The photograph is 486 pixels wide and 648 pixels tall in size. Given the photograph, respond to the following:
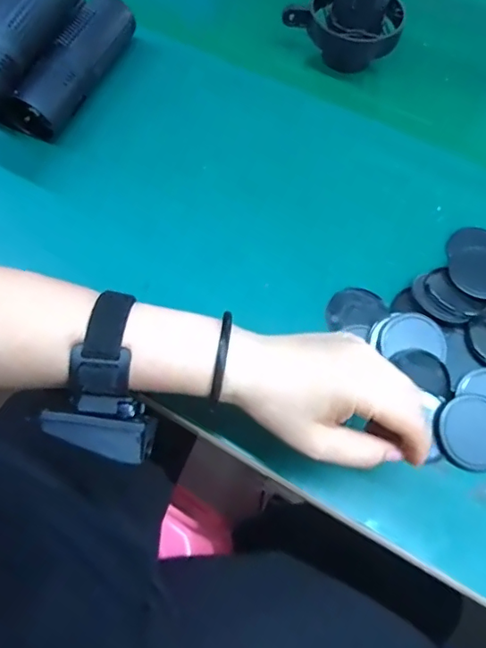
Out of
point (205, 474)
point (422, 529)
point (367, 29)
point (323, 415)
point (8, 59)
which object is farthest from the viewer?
point (205, 474)

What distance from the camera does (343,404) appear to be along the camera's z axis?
0.298m

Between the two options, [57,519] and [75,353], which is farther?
[57,519]

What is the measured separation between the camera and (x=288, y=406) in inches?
12.20

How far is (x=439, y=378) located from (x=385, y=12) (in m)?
0.380

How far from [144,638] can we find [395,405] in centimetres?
24.2

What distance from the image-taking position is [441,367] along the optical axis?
0.400 meters

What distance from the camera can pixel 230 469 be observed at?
1013 mm

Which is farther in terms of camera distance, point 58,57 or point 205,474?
point 205,474

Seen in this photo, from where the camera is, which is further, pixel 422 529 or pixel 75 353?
pixel 422 529

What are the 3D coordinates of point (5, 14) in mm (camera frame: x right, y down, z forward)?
(-203, -263, 414)

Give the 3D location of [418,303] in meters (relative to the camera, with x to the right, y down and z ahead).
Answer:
(0.142, -0.018, 0.428)

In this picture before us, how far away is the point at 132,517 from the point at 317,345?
0.298 m

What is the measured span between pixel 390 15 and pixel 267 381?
43.4cm

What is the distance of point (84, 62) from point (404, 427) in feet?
1.387

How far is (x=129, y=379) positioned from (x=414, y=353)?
8.35 inches

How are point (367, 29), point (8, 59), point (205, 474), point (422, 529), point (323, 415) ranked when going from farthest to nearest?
1. point (205, 474)
2. point (367, 29)
3. point (8, 59)
4. point (422, 529)
5. point (323, 415)

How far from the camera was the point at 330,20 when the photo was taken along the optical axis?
0.508 meters

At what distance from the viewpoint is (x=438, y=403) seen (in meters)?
0.404

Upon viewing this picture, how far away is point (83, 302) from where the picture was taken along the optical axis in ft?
1.054

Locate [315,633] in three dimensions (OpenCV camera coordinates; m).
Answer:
(0.067, 0.281, 0.535)

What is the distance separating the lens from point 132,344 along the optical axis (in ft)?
1.034

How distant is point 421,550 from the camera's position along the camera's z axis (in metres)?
0.371
